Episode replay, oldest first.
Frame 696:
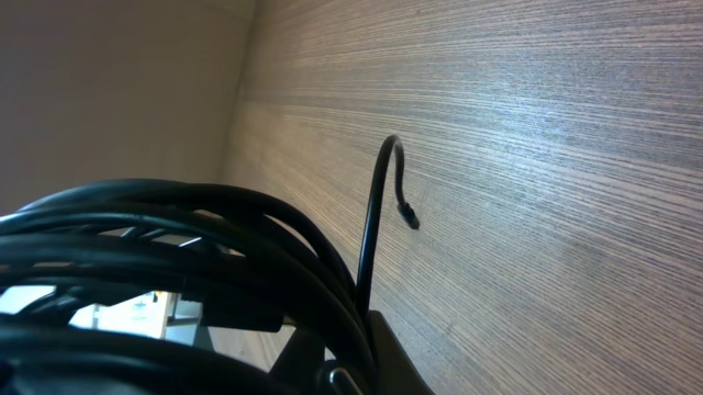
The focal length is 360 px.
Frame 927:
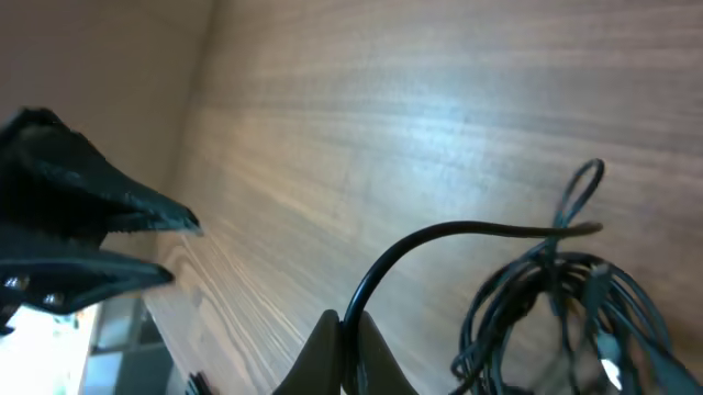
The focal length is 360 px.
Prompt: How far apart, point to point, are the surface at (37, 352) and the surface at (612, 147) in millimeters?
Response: about 2700 mm

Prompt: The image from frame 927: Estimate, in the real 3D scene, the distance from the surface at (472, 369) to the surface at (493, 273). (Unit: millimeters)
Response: about 76 mm

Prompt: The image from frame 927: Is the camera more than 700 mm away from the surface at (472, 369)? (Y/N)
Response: N

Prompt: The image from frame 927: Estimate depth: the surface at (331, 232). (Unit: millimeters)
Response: about 430 mm

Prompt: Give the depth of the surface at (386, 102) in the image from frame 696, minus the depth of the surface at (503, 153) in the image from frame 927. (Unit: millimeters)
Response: 62 mm

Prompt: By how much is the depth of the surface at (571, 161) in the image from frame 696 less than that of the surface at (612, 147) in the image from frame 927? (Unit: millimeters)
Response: 35 mm

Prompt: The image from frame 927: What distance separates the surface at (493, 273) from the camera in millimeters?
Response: about 284 mm

